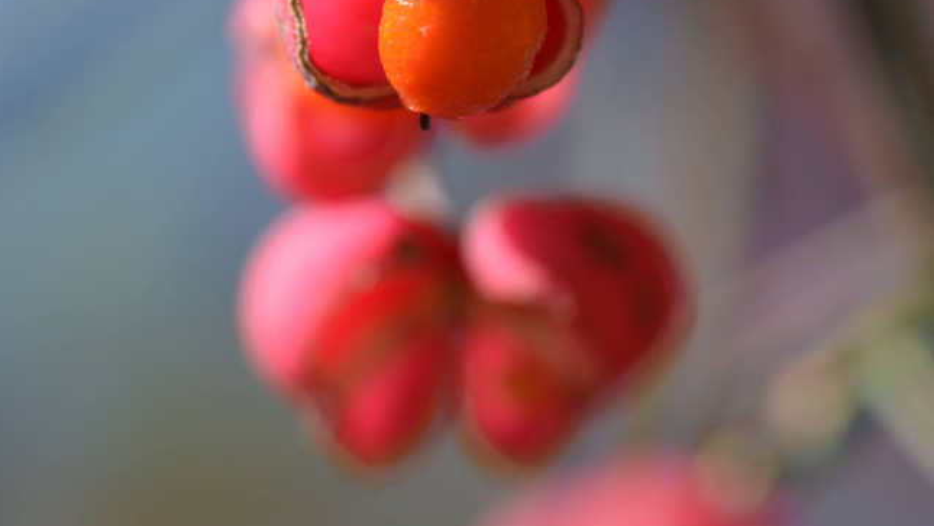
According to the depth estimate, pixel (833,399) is 0.113 m from the camera.
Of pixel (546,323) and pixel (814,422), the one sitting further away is pixel (814,422).
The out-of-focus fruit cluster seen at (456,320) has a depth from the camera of 0.091 m.
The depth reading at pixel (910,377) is 0.108 m.
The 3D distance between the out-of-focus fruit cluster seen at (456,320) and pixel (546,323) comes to 0.005 m.
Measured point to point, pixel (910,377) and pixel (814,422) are 0.009 m apart.
